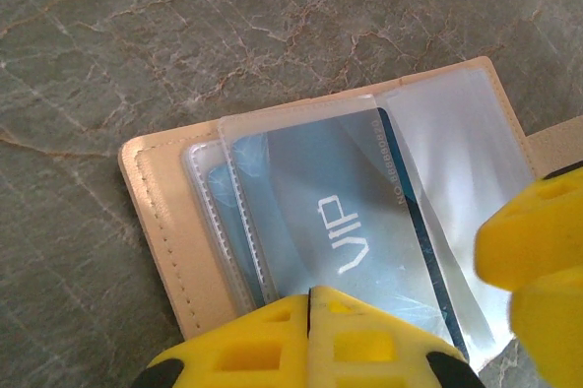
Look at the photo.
[request] Where is the credit card at (335,226) relative to my fingertips, in my own frame? A rough figure will do.
[reply] right 0.01 m, up 0.01 m, forward 0.02 m
[request] If I want the jaws centered on the card holder at (159,216) vertically in the wrist view, how far up or down do I go? A rough figure will do.
[reply] up 0.02 m
[request] By how much, and which way, is the card holder at (159,216) off to the side of the gripper? A rough figure will do.
[reply] left 0.04 m
[request] Need depth of the card holder at (159,216) from the camera. A rough figure will do.
[reply] 0.09 m
